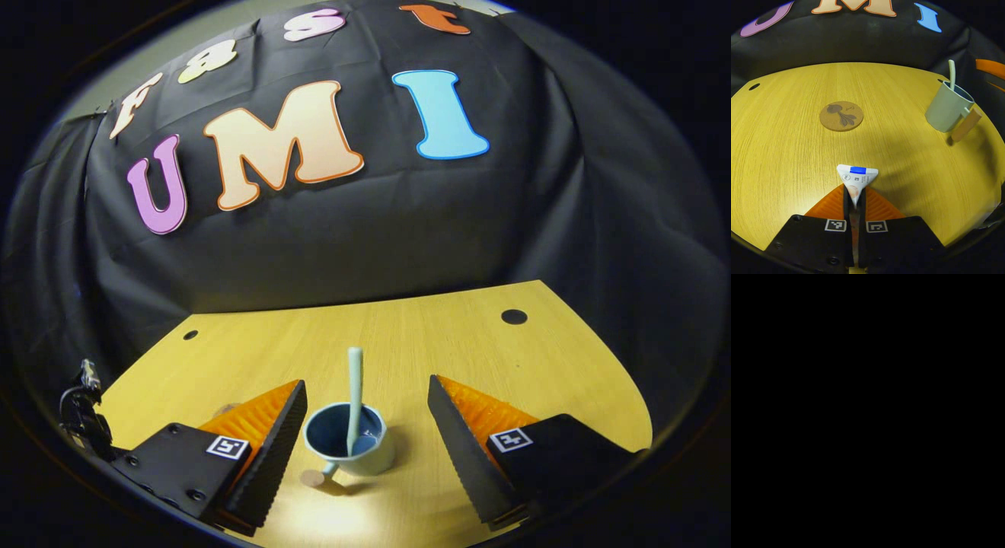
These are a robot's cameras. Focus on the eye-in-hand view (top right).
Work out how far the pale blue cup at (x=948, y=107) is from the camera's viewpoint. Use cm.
18.4
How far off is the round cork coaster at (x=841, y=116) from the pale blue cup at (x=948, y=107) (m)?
0.201
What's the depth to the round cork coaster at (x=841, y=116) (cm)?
21.7
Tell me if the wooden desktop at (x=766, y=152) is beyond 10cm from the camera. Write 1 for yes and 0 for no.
1
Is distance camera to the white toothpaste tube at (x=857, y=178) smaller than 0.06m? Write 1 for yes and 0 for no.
0
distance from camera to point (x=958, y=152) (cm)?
20.1
